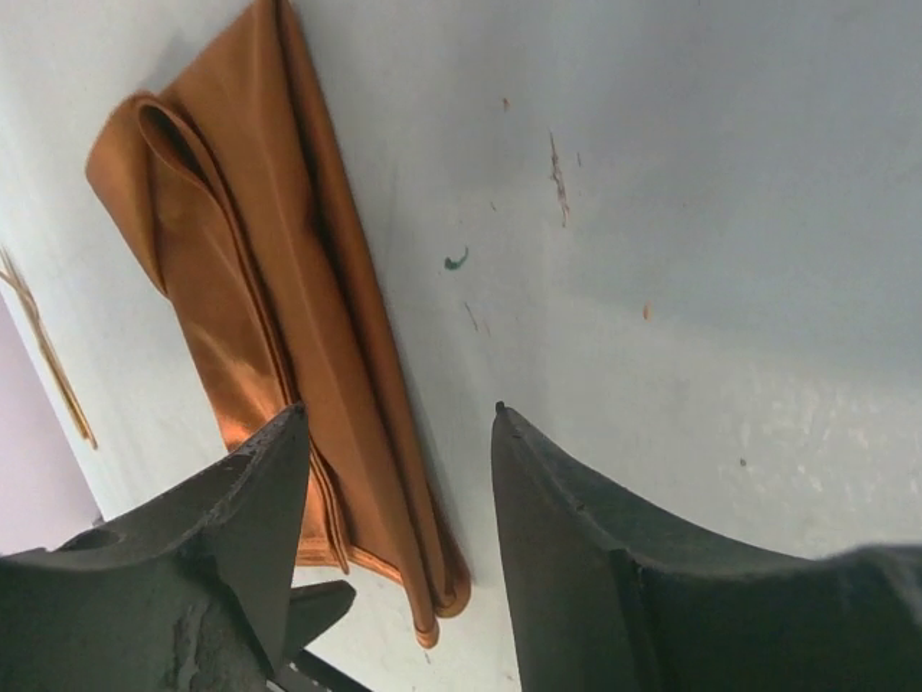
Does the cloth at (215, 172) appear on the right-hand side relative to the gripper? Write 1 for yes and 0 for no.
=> 0
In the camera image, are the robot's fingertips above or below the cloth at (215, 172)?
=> The robot's fingertips appear below the cloth at (215, 172) in the camera image.
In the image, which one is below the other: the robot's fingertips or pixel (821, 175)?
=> The robot's fingertips appear below pixel (821, 175) in the image.
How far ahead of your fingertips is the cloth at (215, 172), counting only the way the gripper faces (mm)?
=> Along where the gripper points, the separation between its tips and the cloth at (215, 172) is 138 millimetres.
